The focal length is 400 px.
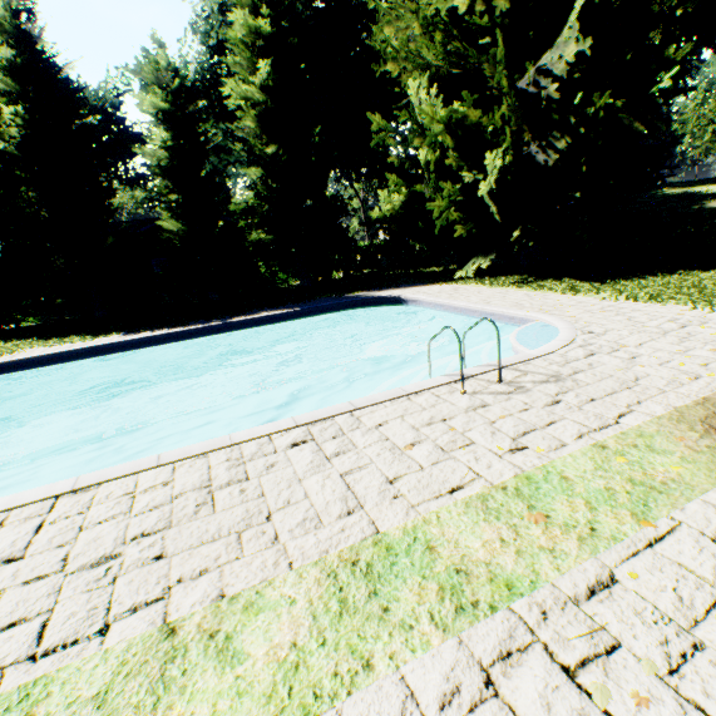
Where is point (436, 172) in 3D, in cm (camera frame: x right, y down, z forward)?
(328, -766, 1617)

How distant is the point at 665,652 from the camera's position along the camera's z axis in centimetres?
213

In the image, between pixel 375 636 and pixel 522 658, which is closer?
pixel 522 658

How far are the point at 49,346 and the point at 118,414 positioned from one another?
3245mm

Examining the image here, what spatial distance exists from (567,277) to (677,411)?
11.6 metres

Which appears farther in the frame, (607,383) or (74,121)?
(74,121)

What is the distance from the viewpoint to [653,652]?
2135 millimetres

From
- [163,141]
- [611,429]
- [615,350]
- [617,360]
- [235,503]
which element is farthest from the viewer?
[163,141]

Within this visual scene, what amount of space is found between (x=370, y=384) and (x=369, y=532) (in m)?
9.31

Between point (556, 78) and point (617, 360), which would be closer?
point (617, 360)

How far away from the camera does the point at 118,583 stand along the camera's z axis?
3.15 metres

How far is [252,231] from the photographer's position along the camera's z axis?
21.6 meters

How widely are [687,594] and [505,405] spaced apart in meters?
2.88

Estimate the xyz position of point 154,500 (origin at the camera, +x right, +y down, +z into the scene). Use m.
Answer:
(-2.03, 1.43, 4.16)

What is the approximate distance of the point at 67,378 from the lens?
13.0m

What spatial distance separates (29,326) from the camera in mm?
20751

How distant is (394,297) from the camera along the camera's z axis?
50.8 feet

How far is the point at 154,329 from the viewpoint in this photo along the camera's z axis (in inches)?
589

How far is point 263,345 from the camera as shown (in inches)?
593

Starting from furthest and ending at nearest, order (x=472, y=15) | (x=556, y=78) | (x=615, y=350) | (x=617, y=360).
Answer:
1. (x=472, y=15)
2. (x=556, y=78)
3. (x=615, y=350)
4. (x=617, y=360)

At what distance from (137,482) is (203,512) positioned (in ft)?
3.96

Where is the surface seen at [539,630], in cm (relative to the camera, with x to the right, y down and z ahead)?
(105, 157, 234)

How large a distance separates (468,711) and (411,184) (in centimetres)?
2101
